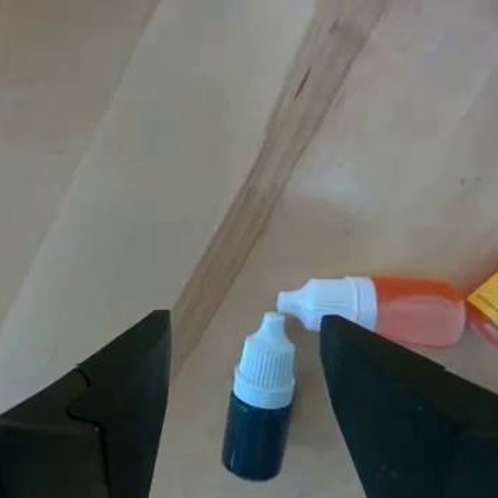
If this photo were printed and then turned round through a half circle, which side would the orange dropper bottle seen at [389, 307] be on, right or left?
left
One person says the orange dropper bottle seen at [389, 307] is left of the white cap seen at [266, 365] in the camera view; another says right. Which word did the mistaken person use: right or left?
left
